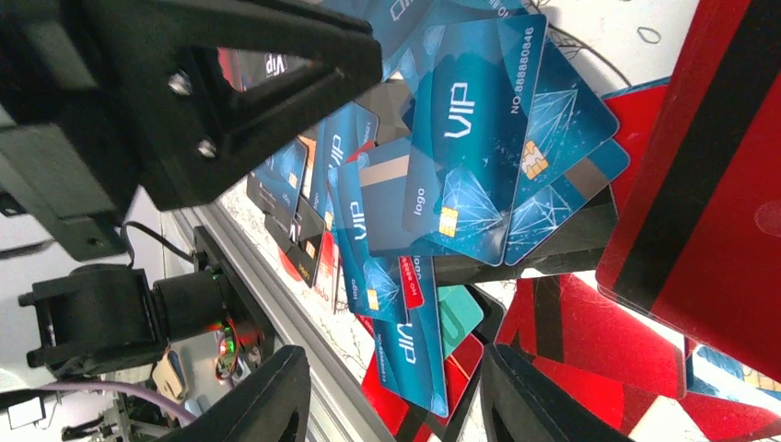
If a cloth is pulled across the picture starting from the right edge, which gets covered first: the black-striped red card at (717, 185) or the teal card at (456, 319)? The black-striped red card.
Were the teal card at (456, 319) and the black-striped red card at (717, 185) swapped, would the camera then see the black-striped red card at (717, 185) to the left or right of the teal card at (456, 319)? Left.
Reading the picture downward from its upper edge, which comes last, the black-striped red card at (717, 185) or the teal card at (456, 319)? The teal card.
